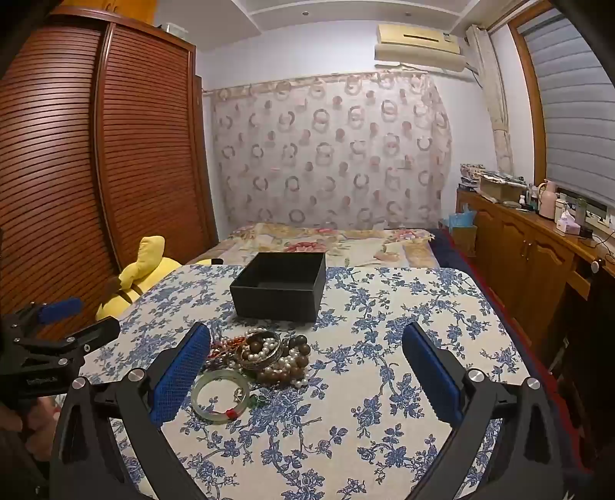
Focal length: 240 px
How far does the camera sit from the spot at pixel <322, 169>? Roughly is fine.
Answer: Somewhere near 209 cm.
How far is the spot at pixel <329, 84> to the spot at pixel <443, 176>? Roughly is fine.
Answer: It's about 137 cm.
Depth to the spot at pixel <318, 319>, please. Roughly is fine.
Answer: The spot at pixel <318, 319> sits about 35 cm away.
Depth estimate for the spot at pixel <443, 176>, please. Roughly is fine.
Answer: It's roughly 187 cm from the lens.
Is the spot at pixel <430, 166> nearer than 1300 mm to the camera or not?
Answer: No.
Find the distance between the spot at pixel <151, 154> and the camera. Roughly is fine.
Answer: Looks like 91 cm.
